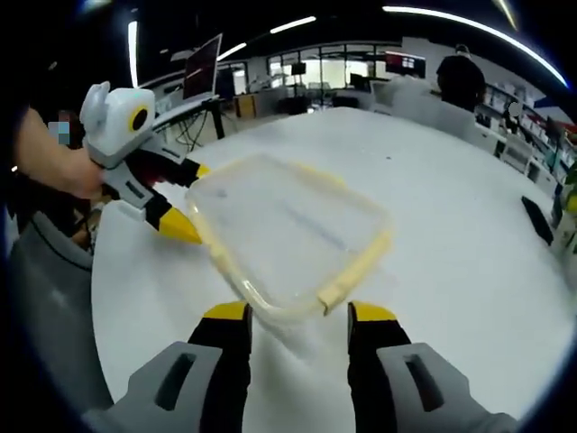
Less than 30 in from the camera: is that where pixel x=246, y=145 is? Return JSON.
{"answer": true}
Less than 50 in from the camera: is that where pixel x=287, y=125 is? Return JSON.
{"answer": true}
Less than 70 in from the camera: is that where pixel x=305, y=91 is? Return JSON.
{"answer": false}
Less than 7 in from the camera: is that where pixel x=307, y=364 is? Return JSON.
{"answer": true}
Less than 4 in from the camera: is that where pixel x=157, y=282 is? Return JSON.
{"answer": false}
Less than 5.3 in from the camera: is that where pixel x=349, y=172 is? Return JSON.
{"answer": false}
